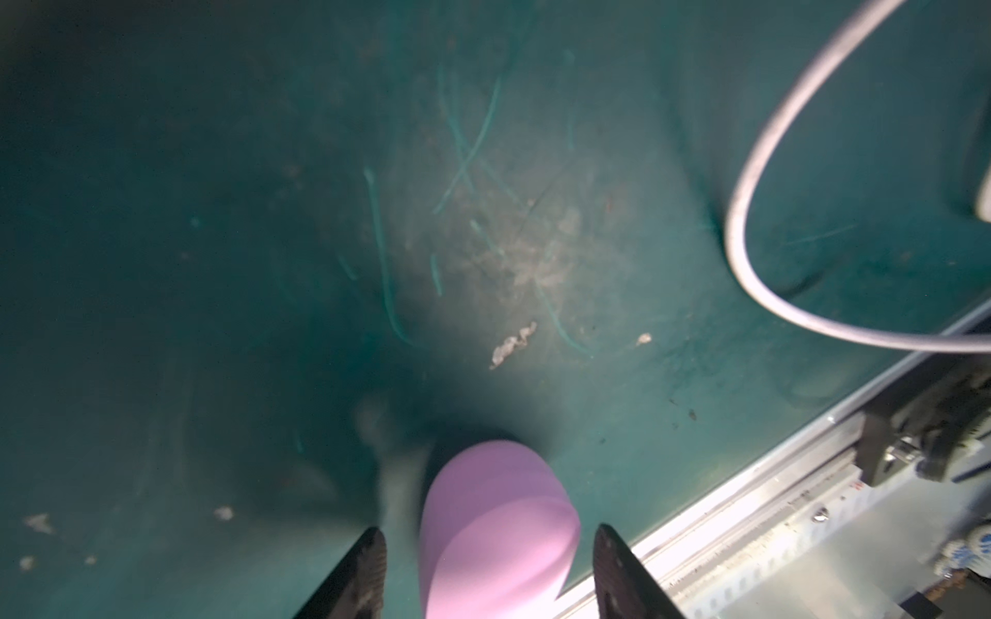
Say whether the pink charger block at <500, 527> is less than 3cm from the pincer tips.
Yes.

